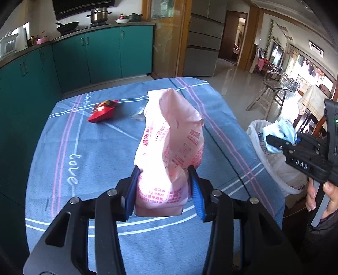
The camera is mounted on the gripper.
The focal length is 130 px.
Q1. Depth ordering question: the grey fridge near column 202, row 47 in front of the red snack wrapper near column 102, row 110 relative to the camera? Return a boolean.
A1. False

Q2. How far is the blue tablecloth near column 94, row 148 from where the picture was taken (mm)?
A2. 229 millimetres, roughly.

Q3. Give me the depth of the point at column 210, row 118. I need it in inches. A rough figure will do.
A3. 12 inches from the camera.

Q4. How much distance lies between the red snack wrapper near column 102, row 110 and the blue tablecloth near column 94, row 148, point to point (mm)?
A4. I'd say 86 millimetres.

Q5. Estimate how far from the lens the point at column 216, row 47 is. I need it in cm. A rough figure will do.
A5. Depth: 156 centimetres.

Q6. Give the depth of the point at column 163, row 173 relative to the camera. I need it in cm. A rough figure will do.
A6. About 9 centimetres from the camera.

